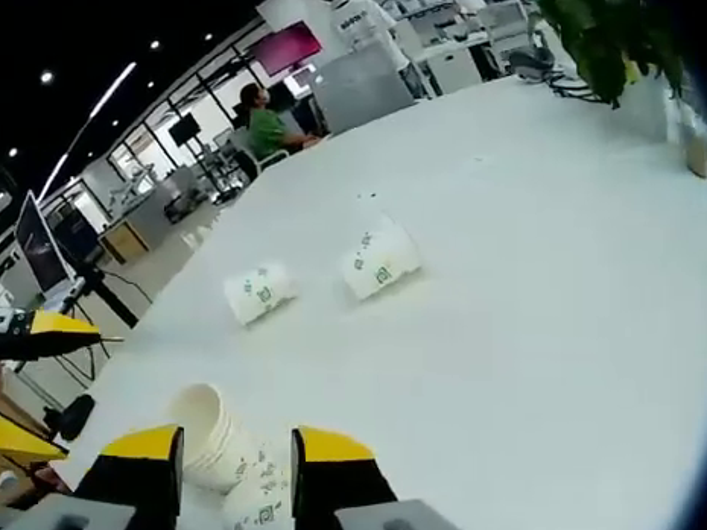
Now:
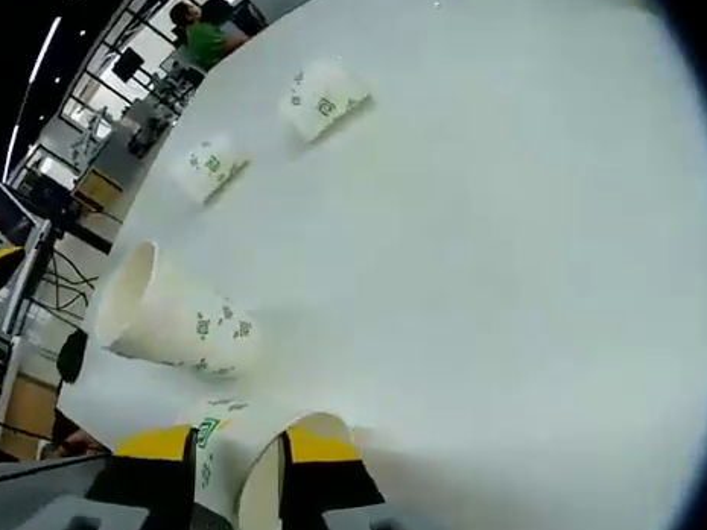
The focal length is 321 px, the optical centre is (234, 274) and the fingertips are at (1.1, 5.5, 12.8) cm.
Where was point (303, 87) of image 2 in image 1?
[368, 253]
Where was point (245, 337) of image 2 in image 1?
[270, 478]
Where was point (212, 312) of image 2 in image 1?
[251, 456]
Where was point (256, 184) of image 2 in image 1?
[301, 324]
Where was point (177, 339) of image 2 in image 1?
[218, 472]
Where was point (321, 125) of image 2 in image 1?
[375, 289]
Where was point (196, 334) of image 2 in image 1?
[234, 473]
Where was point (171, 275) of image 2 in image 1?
[233, 434]
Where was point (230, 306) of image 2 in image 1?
[264, 450]
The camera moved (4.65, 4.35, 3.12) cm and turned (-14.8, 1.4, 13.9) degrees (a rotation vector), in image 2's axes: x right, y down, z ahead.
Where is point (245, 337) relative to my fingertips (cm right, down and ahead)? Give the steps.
Match in image 1: (270, 478)
Lens distortion: too large to triangulate
Depth: about 21.3 cm
Right of the camera = (x - centre x) * depth / focal length = (245 - 234) * 21.3 / 321 = 0.7 cm
Down from the camera = (y - centre y) * depth / focal length = (337 - 274) * 21.3 / 321 = 4.2 cm
From the fingertips = (right, down, depth) - fingertips = (0.7, 4.2, 21.3) - (1.1, 5.5, 12.8) = (-0.4, -1.3, 8.5) cm
Between the fingers? no
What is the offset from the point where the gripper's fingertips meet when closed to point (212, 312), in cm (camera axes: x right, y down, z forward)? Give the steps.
Match in image 1: (251, 456)
Lens distortion: too large to triangulate
Depth: about 19.3 cm
Right of the camera = (x - centre x) * depth / focal length = (212 - 234) * 19.3 / 321 = -1.3 cm
Down from the camera = (y - centre y) * depth / focal length = (312 - 274) * 19.3 / 321 = 2.3 cm
From the fingertips = (right, down, depth) - fingertips = (-1.3, 2.3, 19.3) - (1.1, 5.5, 12.8) = (-2.4, -3.2, 6.5) cm
Between the fingers? no
